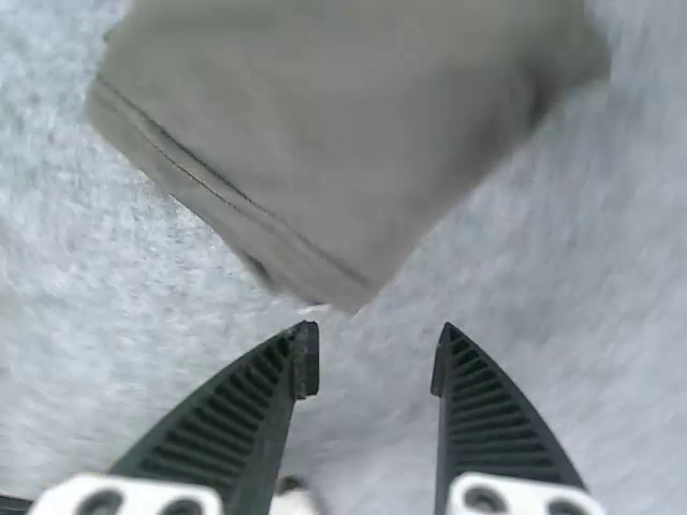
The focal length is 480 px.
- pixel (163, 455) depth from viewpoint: 0.083 metres
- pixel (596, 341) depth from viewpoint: 0.258 metres
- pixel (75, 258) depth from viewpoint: 0.237 metres
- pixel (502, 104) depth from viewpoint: 0.221 metres
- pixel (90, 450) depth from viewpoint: 0.270 metres
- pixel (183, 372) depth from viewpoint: 0.257 metres
